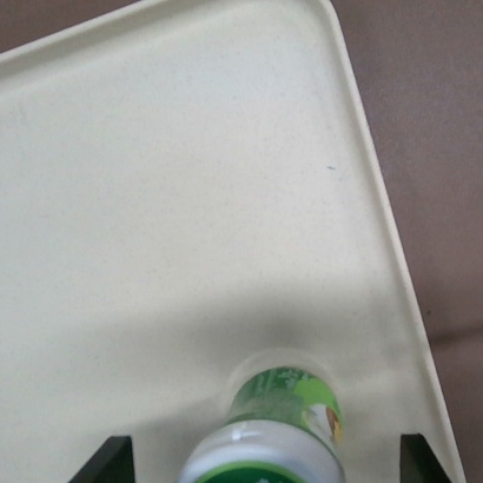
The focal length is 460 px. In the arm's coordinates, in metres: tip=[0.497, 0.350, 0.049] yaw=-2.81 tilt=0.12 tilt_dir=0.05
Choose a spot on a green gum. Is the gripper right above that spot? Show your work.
Green gum: pixel (271, 471)
Going straight down, the gripper lands at: (271, 439)
Gap right in the image: about 0.005 m
Gap up in the image: about 0.002 m
Image right, in the arm's axes = (cos(yaw), sin(yaw)) = (cos(-2.81), sin(-2.81)) = (-0.946, -0.326)
Image up, in the arm's axes = (-sin(yaw), cos(yaw)) = (0.326, -0.946)
Move = gap right * image right + gap up * image up = 0.005 * (-0.946, -0.326) + 0.002 * (0.326, -0.946) = (-0.004, -0.004) m
Goal = tip + move = (0.497, 0.350) + (-0.004, -0.004) = (0.493, 0.346) m
Length of the move = sqrt((-0.004)^2 + (-0.004)^2) = 0.006 m
Lined up (within 0.02 m)? 0.006 < 0.02, so yes
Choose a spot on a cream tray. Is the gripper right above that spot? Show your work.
Cream tray: pixel (94, 212)
Going straight down, the gripper lands at: (271, 439)
Gap right in the image: about -0.091 m
Gap up in the image: about 0.082 m
Image right, in the arm's axes = (cos(yaw), sin(yaw)) = (cos(-2.81), sin(-2.81)) = (-0.946, -0.326)
Image up, in the arm's axes = (-sin(yaw), cos(yaw)) = (0.326, -0.946)
Move = gap right * image right + gap up * image up = -0.091 * (-0.946, -0.326) + 0.082 * (0.326, -0.946) = (0.113, -0.048) m
Goal = tip + move = (0.497, 0.350) + (0.113, -0.048) = (0.610, 0.302) m
Length of the move = sqrt(0.113^2 + (-0.048)^2) = 0.123 m
Lined up (within 0.02 m)? 0.123 >= 0.02, so no
